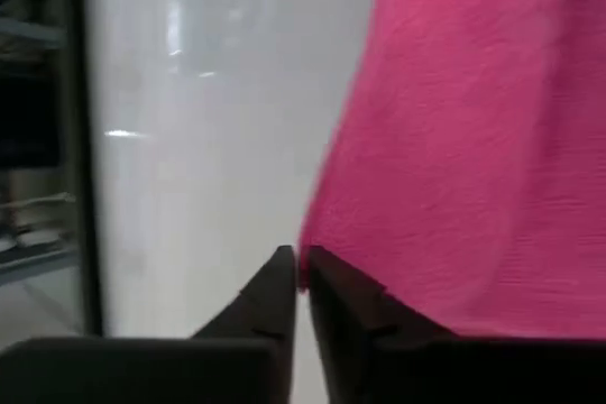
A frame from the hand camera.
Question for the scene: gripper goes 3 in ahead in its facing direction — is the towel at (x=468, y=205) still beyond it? nope
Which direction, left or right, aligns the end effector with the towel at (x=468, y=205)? right
